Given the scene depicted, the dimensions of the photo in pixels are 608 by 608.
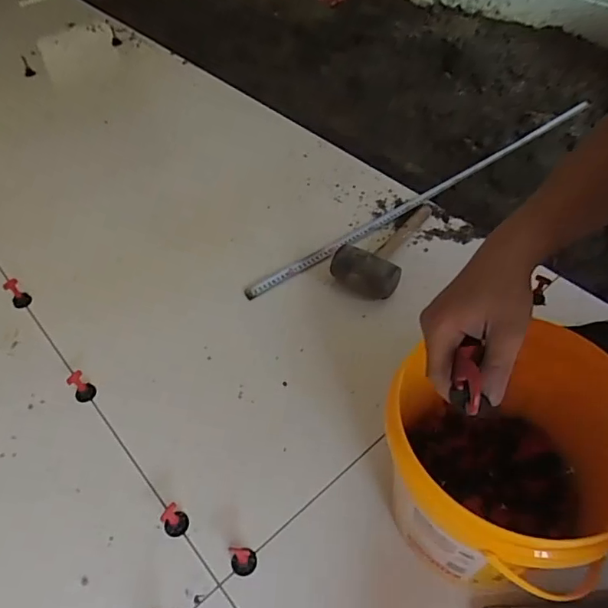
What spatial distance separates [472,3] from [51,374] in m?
1.813

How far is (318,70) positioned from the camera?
1537 millimetres

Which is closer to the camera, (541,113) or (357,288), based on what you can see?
(357,288)

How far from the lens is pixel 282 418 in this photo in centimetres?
75.9

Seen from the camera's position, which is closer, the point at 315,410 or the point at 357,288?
the point at 315,410

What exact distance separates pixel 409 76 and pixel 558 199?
1.242m

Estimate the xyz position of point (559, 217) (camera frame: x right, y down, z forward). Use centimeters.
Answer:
(20.8, -7.1, 41.8)

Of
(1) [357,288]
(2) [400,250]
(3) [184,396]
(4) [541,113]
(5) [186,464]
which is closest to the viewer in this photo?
(5) [186,464]

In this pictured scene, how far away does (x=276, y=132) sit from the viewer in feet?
4.207

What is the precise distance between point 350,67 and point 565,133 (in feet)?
2.272

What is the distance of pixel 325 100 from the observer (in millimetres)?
1354

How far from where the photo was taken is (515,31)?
161.4 cm

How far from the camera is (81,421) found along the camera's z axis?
769 mm

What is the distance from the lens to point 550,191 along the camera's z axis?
42.3 centimetres

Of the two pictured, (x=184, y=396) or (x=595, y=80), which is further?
(x=595, y=80)

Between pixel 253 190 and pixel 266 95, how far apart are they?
46.9 cm

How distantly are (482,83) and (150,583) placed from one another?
55.95 inches

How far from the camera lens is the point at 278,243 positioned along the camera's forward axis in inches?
38.98

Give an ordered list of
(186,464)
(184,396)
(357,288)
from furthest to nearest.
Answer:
(357,288)
(184,396)
(186,464)

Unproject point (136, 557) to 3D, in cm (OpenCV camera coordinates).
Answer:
(-21.0, 31.9, 64.4)

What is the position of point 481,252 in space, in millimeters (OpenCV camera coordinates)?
(147, -43, 425)

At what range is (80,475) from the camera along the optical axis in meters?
0.714

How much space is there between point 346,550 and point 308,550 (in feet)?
0.185
